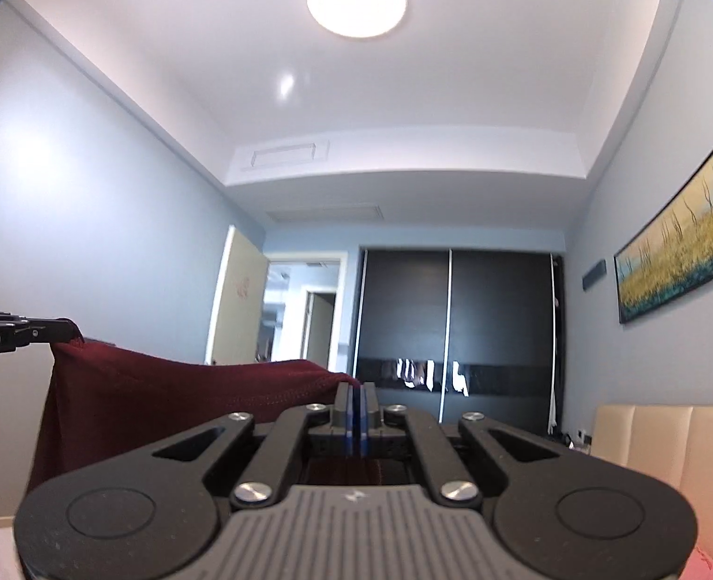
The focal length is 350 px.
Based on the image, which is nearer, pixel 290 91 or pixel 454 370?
pixel 290 91

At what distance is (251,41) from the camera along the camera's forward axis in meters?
1.607

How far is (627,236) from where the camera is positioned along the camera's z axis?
1504 millimetres

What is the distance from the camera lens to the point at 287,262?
10.857 feet

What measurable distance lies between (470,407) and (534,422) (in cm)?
55.4

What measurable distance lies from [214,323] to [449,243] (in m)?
1.995

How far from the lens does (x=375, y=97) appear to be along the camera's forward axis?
2033mm

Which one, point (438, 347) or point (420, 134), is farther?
point (438, 347)

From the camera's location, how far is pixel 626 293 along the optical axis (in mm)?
1496

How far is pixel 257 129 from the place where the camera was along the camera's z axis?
95.00 inches

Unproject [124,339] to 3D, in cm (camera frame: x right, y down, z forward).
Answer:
(-137.5, 28.0, 174.6)

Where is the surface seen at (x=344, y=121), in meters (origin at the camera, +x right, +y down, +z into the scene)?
(-0.087, -1.192, 2.289)

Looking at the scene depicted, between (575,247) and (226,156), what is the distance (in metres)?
2.856

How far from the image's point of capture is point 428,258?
9.809 feet

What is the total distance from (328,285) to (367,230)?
127.6cm

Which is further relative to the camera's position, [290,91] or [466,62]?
[290,91]

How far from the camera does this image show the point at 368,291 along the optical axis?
3059mm
